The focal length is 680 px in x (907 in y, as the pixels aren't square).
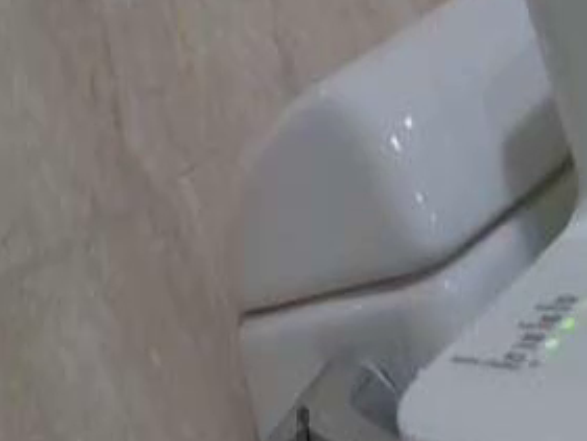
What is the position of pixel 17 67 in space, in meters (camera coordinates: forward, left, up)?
(0.299, 0.123, 0.050)

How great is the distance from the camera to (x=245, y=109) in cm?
36.8

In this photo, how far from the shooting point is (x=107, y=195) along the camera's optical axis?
313 mm

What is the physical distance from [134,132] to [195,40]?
55 millimetres

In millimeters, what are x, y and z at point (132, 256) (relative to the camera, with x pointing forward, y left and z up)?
(314, 76, -13)

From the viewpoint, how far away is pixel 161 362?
312mm

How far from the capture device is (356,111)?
24.5 cm

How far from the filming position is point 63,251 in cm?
29.5

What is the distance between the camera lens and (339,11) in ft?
1.370

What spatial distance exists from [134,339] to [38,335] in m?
0.043

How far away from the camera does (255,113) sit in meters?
0.371

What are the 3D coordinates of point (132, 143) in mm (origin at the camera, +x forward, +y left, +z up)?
(325, 78, 27)

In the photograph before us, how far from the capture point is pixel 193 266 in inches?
13.07

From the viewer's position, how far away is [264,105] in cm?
37.6

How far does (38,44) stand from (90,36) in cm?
2.5
